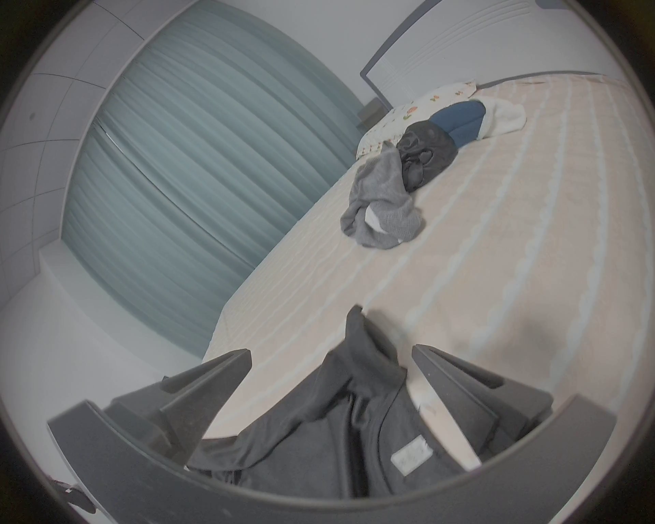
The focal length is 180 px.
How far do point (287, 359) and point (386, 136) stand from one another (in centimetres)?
93.9

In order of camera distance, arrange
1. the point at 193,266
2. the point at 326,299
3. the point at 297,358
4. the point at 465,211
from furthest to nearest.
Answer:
the point at 193,266 → the point at 326,299 → the point at 297,358 → the point at 465,211

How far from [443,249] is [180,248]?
1870mm

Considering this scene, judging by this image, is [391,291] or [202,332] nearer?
[391,291]

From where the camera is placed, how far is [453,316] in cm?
15.6

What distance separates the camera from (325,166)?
1341mm

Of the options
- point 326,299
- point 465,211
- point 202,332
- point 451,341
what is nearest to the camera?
point 451,341

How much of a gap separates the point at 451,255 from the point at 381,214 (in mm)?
134

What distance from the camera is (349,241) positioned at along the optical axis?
0.428 m

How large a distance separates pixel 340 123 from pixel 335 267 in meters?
1.418

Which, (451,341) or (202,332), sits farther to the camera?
(202,332)

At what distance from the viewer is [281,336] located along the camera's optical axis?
14.79 inches

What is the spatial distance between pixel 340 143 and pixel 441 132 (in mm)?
1213

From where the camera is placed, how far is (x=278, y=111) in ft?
3.566

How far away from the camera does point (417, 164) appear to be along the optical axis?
332 mm

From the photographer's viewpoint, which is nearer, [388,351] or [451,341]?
[451,341]

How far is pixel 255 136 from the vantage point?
1.136 meters

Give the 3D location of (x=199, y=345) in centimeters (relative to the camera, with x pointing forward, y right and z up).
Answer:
(180.6, -161.1, -104.6)

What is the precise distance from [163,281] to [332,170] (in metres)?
1.974

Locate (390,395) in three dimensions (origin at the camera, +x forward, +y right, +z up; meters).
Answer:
(0.144, 0.063, -0.132)

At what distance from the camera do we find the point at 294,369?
27.4cm

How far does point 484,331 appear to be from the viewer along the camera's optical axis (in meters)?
0.123

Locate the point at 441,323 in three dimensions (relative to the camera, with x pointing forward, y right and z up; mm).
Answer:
(162, 121, -65)
